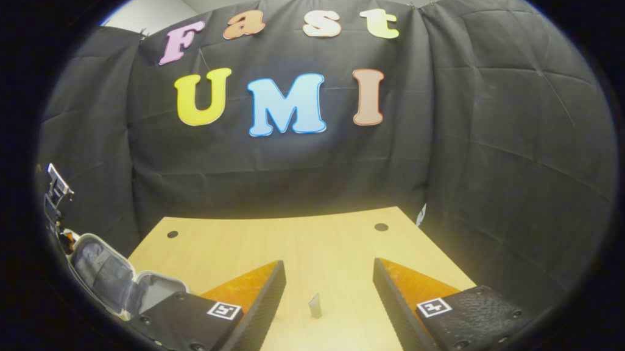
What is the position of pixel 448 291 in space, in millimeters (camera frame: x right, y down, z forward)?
(77, 78, 74)

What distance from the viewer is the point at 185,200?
0.887 meters

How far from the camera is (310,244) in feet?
1.997

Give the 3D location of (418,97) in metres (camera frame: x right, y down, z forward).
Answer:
(0.494, -0.423, 0.754)

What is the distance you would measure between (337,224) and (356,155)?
1.299 feet

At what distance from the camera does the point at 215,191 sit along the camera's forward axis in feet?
2.938

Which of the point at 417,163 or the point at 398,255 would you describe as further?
the point at 417,163

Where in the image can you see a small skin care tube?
[315, 306]

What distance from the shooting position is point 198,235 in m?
0.632

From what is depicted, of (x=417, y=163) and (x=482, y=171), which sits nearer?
(x=482, y=171)

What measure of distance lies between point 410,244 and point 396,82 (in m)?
0.844

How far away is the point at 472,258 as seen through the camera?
523 mm

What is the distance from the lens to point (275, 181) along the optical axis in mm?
909

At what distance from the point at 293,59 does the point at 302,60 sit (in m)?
0.042

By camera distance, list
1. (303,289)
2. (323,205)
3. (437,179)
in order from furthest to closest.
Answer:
(323,205), (437,179), (303,289)

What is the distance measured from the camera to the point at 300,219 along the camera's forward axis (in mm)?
757

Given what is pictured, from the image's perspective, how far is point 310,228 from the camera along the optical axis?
70.1 cm

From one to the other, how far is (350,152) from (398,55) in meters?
0.647
